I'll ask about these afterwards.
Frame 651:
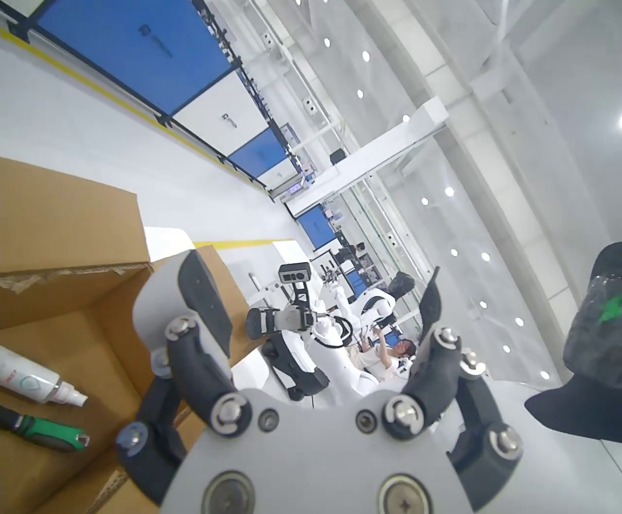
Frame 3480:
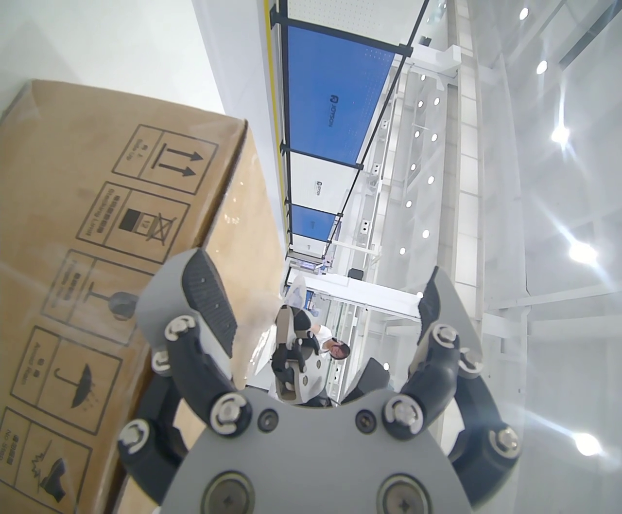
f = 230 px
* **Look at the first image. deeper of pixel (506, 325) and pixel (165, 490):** pixel (506, 325)
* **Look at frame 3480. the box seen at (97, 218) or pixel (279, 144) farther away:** pixel (279, 144)
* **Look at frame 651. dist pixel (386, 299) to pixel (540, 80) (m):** 3.9
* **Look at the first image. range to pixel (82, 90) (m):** 1.6
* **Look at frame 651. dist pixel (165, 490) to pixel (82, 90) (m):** 2.6
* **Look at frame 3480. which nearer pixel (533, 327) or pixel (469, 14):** pixel (533, 327)
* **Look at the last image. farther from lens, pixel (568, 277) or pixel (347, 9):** pixel (568, 277)
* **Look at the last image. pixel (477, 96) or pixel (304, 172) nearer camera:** pixel (304, 172)
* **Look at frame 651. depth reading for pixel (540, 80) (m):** 2.9
